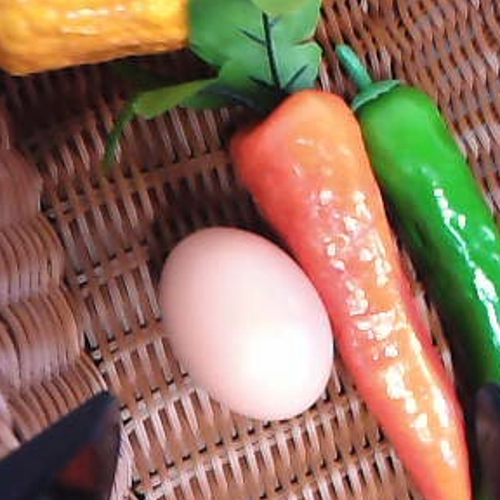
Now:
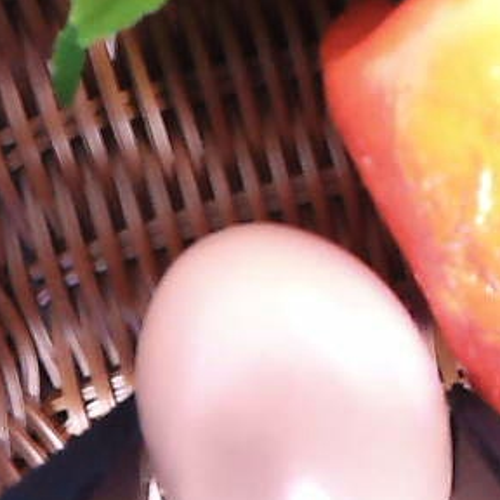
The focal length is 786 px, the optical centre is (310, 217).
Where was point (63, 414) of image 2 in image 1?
[99, 364]
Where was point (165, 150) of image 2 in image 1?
[149, 210]
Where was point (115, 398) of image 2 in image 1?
[129, 350]
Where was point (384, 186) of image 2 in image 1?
[268, 194]
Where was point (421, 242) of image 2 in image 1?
[289, 218]
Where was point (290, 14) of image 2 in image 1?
[210, 136]
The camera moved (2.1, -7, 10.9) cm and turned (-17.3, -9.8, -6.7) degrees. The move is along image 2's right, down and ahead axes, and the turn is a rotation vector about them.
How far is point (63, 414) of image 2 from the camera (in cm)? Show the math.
Match in image 1: (99, 364)
Lens distortion: small
With the camera's turn undone = (99, 364) rotated by (17.3, 9.8, 6.7) degrees = (238, 107)
Parallax in y = 107 − 414 = -307 px
Pixels from centre = 107 − 217 = -110 px
Depth = (focal length × move down − pixels from centre × move ahead) / parallax = (786 × (-7) − (-110) × 10.9) / (-307) = (-5502 − (-1199)) / (-307) = -4303 / (-307) = 14.0 cm
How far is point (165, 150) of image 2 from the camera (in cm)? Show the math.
Match in image 1: (149, 210)
Lens distortion: small
With the camera's turn undone = (149, 210) rotated by (17.3, 9.8, 6.7) degrees = (298, -45)
Parallax in y = -45 − 150 = -195 px
Pixels from centre = -45 − 217 = -262 px
Depth = (focal length × move down − pixels from centre × move ahead) / parallax = (786 × (-7) − (-262) × 10.9) / (-195) = (-5502 − (-2855.8)) / (-195) = -2646.2 / (-195) = 13.6 cm
